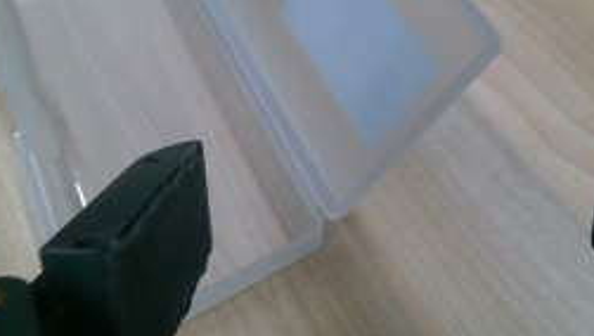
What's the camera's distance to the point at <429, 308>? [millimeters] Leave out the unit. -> 154
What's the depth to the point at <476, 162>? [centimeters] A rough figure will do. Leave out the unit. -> 17
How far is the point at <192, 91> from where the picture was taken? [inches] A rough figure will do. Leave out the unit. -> 8
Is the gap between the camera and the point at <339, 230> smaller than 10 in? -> Yes
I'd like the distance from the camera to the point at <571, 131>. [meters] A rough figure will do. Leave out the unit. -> 0.17
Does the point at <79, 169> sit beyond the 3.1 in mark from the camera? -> Yes
